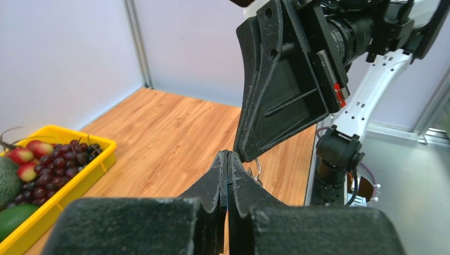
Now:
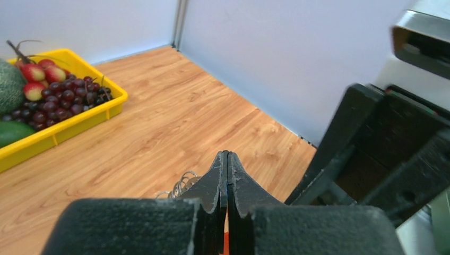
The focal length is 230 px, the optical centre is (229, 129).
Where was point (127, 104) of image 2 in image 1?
[119, 152]
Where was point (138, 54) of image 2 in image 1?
[116, 105]
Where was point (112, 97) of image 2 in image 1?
[102, 150]
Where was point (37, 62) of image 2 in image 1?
[24, 146]
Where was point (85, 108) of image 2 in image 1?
[79, 169]
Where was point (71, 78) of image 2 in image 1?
[58, 147]
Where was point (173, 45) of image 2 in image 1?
[146, 86]
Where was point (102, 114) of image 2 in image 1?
[97, 168]
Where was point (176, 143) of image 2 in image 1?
[176, 168]
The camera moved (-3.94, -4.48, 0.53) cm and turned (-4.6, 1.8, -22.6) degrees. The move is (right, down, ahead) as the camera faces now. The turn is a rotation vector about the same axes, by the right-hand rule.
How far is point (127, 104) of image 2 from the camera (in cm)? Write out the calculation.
In image 1: (119, 152)
Lens distortion: small
Without the rotation = (119, 152) rotated by (4.6, -1.8, 22.6) degrees = (113, 88)
Disparity in y = 88 - 104 = -16 px
Pixels from centre = 88 - 129 = -41 px
Depth = (focal length * move down - pixels from centre * move ahead) / disparity = (230 * (-4.48) - (-41) * 0.53) / (-16) = (-1030.4 - (-21.73)) / (-16) = -1008.67 / (-16) = 63.0 cm
